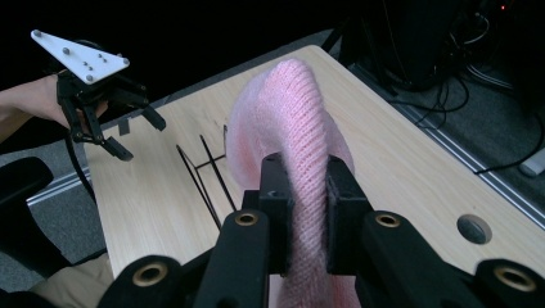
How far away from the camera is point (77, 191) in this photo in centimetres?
129.4

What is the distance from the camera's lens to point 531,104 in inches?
54.88

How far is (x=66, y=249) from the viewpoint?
3.752 feet

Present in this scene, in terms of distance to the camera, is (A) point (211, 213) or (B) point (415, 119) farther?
(B) point (415, 119)

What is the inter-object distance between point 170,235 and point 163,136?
217 millimetres

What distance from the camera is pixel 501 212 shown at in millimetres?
451

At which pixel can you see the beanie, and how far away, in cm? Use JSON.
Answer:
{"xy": [292, 128], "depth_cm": 9.1}

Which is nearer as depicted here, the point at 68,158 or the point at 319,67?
the point at 319,67

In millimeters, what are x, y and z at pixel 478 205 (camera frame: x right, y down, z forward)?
(343, 87, 460)

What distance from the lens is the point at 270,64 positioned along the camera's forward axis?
0.690 m

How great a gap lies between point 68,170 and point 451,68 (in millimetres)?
2033

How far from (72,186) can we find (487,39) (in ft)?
7.398

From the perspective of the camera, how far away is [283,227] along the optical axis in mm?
78

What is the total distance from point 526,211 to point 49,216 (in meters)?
2.043

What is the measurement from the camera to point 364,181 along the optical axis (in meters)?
0.496

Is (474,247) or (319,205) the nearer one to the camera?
(319,205)

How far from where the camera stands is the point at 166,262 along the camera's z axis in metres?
0.059

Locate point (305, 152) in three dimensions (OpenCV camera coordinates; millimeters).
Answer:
(10, -1, 88)
